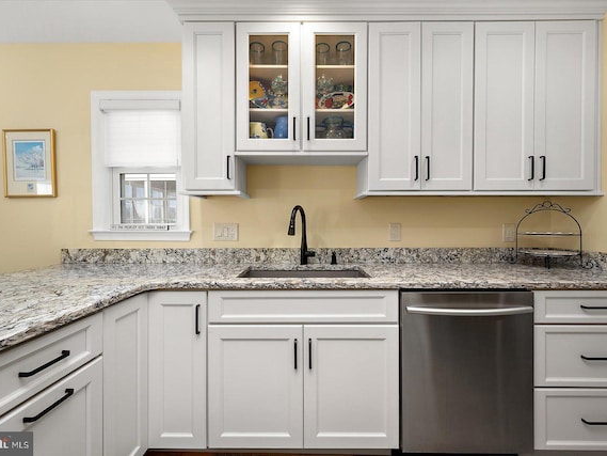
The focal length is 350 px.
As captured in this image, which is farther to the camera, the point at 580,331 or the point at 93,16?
the point at 93,16

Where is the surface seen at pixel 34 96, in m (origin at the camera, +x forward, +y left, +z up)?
(2.37, 1.84, 0.90)

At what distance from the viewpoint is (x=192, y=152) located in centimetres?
199

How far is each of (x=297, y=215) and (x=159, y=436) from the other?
4.74ft

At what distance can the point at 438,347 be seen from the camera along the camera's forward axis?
1.64 meters

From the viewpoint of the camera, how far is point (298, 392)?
1.67 metres

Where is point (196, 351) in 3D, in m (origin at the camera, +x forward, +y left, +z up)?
(1.67, 0.51, -0.59)

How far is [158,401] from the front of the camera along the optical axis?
5.47ft

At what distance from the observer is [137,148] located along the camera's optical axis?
7.86 feet

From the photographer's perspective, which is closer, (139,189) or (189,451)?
(189,451)

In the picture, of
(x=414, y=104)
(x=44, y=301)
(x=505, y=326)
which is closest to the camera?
(x=44, y=301)

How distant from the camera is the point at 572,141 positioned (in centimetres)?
199

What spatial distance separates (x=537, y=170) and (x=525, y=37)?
752 millimetres

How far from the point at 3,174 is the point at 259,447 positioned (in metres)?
2.44

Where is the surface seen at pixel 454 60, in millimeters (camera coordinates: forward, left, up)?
(1986, -858, 950)

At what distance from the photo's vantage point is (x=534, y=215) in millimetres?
2358

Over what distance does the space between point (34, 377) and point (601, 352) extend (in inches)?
88.5

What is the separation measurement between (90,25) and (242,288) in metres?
1.97

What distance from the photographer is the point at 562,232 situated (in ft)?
7.58

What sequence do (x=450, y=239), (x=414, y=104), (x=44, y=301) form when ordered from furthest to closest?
1. (x=450, y=239)
2. (x=414, y=104)
3. (x=44, y=301)

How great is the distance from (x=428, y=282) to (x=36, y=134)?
8.74 feet

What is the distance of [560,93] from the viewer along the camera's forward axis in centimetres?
199

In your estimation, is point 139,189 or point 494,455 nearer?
point 494,455
